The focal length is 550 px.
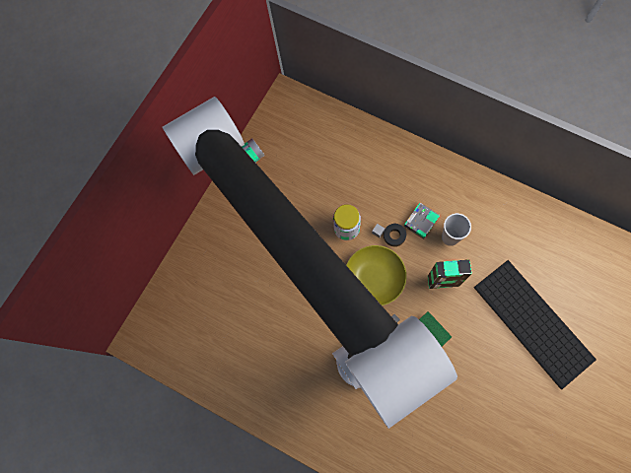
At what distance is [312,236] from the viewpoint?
83.7 cm

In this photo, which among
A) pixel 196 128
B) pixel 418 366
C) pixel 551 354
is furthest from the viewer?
pixel 551 354

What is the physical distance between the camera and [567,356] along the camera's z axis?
1.474m

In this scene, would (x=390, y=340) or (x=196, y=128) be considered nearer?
(x=390, y=340)

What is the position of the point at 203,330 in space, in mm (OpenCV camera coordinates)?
(-318, 268, 1574)

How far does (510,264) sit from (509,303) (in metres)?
0.112

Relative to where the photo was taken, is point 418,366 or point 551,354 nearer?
point 418,366

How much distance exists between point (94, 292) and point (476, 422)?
104.6 cm

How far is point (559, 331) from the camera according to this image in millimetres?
1494

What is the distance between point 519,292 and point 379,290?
396mm

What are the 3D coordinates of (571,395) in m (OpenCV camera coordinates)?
(0.696, 0.433, 1.461)

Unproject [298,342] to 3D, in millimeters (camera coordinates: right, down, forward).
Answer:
(-48, 299, 1548)

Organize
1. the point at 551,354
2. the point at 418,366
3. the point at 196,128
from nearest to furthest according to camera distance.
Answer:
the point at 418,366 → the point at 196,128 → the point at 551,354

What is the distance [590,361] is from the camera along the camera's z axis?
57.85 inches

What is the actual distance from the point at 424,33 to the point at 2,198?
6.758 ft

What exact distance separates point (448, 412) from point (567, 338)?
0.390m

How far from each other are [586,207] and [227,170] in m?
1.235

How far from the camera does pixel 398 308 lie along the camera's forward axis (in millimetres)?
1556

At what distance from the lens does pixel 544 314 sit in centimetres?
150.9

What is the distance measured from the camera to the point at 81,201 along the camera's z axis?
1.161 metres

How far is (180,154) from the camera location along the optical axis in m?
0.983

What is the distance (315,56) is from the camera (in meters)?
1.680
